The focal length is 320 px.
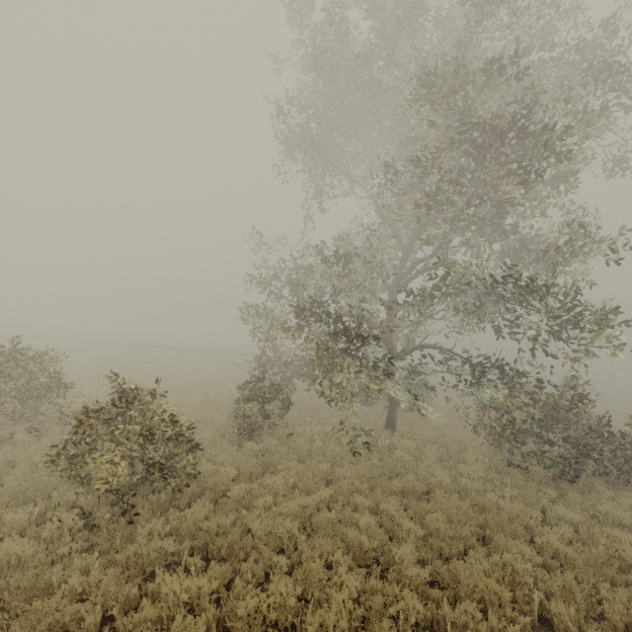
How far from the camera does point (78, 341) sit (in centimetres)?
3250

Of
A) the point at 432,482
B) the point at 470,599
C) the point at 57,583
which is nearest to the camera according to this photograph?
the point at 57,583

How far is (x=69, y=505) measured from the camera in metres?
7.27

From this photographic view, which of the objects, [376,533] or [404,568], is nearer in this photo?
[404,568]

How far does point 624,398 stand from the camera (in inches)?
1303

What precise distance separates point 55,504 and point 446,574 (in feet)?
25.6

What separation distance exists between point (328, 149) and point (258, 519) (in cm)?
1344

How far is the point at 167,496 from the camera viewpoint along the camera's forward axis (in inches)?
298

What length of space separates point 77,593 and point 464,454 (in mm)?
11748

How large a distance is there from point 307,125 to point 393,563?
14443 mm

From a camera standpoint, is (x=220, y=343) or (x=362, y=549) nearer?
(x=362, y=549)

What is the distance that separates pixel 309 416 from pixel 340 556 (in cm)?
856

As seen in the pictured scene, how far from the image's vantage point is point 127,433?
6.54 m

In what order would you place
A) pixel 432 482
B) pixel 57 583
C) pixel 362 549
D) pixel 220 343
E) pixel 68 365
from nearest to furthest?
pixel 57 583 → pixel 362 549 → pixel 432 482 → pixel 68 365 → pixel 220 343

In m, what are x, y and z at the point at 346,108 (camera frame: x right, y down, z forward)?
(1.32, -9.08, 13.80)

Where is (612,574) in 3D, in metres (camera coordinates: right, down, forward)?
(6.12, 5.32, 6.52)

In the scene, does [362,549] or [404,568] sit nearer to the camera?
[404,568]

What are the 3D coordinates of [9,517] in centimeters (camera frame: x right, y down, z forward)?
(-614, 404, 632)

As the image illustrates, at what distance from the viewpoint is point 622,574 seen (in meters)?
6.98

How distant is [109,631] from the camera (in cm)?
469

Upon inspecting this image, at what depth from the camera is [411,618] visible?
16.1 ft

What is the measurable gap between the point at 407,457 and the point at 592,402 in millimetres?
6181
